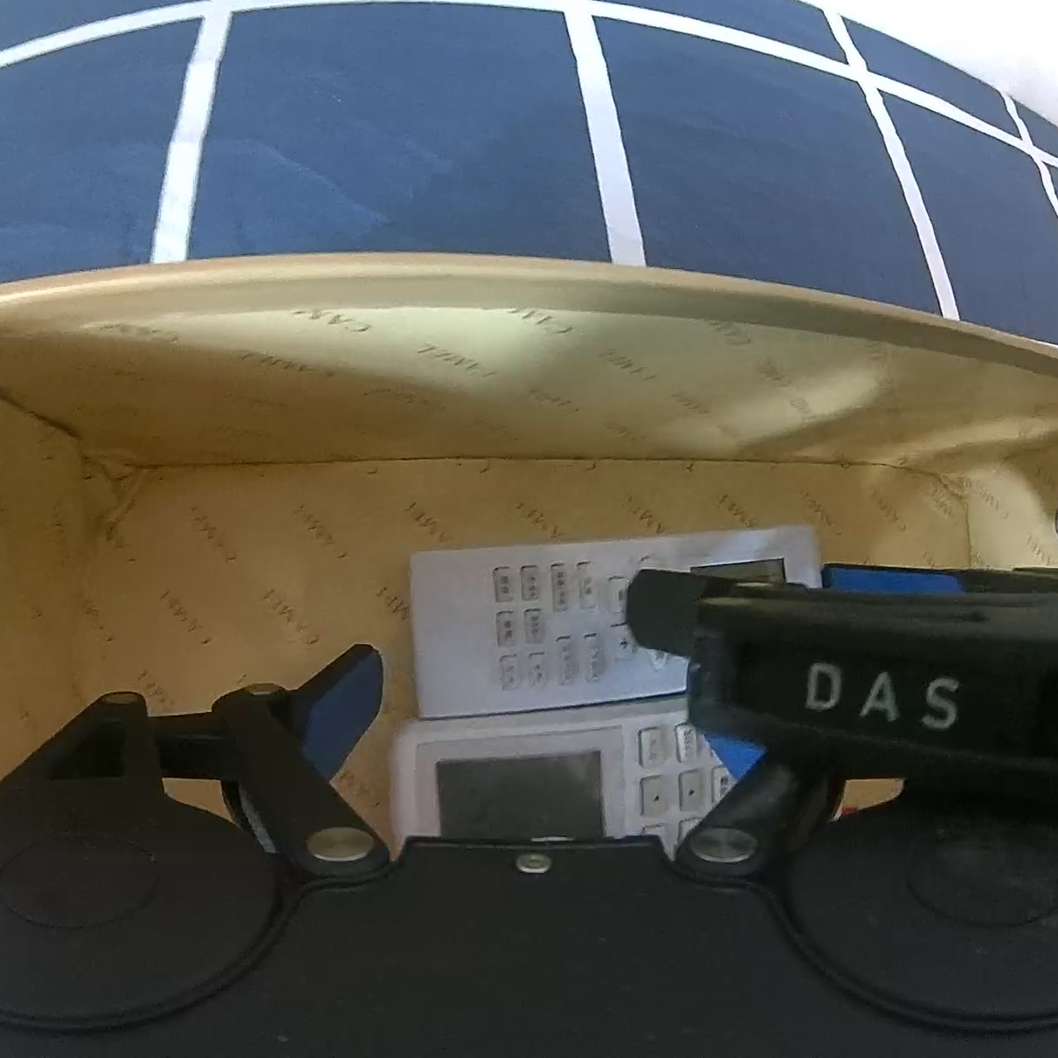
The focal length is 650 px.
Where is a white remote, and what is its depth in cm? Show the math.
Position in the image: (513, 625)
Opposite edges: (612, 540), (623, 700)
Apparent size = sqrt((623 - 612)**2 + (700 - 540)**2) = 160 px
Real size ~ 4.2 cm
Depth = focal length * real size / apparent size = 650 * 4.2 / 160 = 17.1 cm
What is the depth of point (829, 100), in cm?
24.0
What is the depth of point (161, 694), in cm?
15.9
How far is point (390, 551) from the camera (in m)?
0.177
